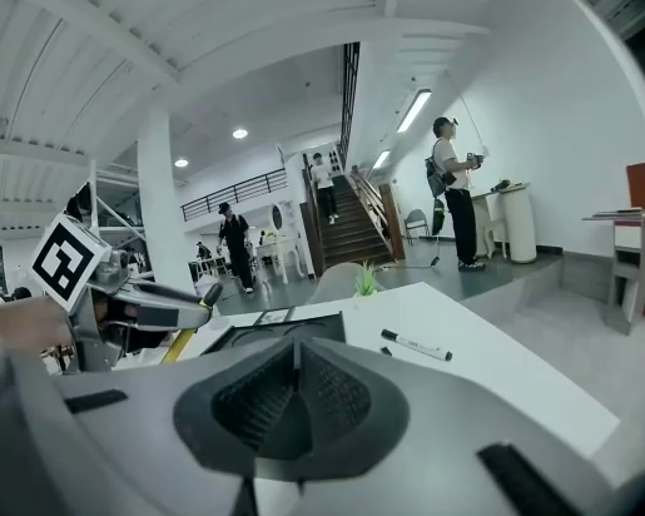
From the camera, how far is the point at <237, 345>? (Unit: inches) Close to 12.4 inches.
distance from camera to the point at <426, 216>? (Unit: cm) I'd say 413.6 centimetres.
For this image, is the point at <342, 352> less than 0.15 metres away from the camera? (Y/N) Y
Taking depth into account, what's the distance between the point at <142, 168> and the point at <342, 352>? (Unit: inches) Close to 85.4 inches.
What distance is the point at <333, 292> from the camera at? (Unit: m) Looks like 1.118 metres.
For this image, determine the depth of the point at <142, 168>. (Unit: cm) Looks like 117.1 centimetres.
